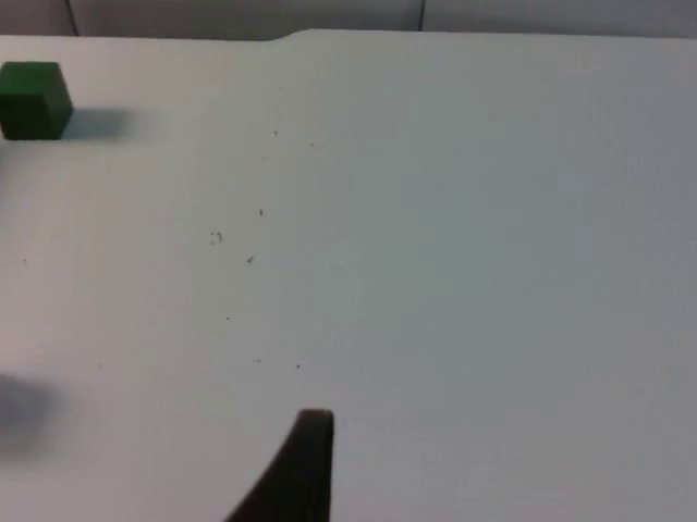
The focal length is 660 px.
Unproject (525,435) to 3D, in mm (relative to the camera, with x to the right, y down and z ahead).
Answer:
(113, 99, 423)

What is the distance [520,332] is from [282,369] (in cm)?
17.1

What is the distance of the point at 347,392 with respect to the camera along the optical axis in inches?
17.32

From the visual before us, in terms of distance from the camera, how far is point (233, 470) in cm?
40.3

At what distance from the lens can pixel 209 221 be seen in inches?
21.40

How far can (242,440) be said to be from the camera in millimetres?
415

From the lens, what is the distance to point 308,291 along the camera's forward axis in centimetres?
49.6

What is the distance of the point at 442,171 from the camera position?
0.59 metres

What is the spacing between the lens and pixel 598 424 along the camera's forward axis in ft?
1.41

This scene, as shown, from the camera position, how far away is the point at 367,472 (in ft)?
1.32

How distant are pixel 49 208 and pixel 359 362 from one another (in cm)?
29.4

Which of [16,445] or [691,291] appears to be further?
[691,291]

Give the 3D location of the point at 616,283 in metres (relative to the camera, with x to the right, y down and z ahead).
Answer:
(0.205, 0.002, 0.509)

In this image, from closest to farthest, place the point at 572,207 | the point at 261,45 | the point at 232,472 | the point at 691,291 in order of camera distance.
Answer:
the point at 232,472
the point at 691,291
the point at 572,207
the point at 261,45

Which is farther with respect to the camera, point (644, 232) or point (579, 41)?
point (579, 41)

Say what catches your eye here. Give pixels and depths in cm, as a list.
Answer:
- green cube (33, 100): 57.9 cm

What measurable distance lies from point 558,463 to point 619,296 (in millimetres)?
154

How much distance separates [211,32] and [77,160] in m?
0.29
